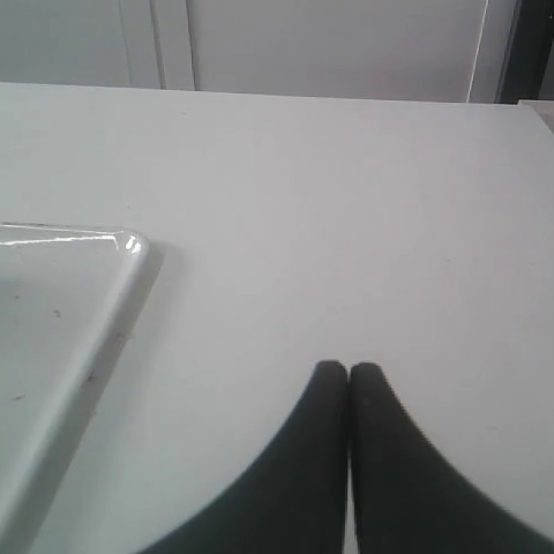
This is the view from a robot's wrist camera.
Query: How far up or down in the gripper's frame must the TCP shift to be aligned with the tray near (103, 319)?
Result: Down 0.103 m
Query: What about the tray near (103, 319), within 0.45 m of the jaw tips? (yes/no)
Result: Yes
